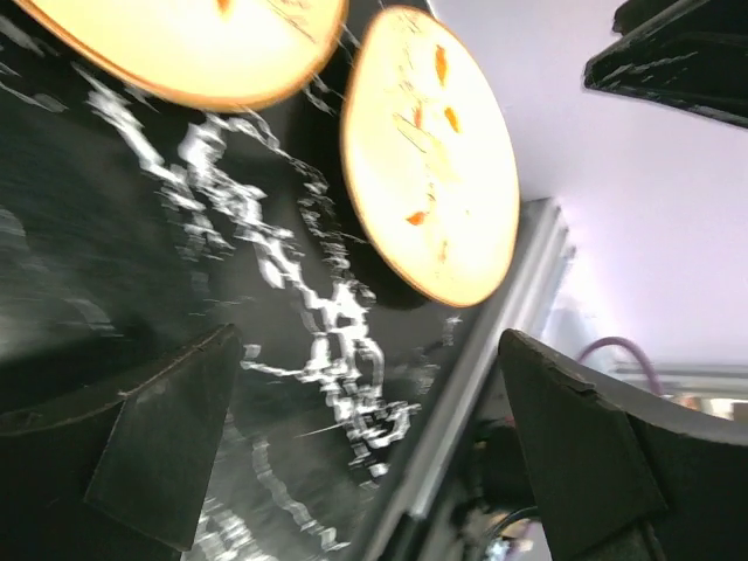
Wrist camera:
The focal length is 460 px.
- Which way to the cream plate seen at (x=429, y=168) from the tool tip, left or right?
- right
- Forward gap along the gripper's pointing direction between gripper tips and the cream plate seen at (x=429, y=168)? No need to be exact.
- 19 centimeters
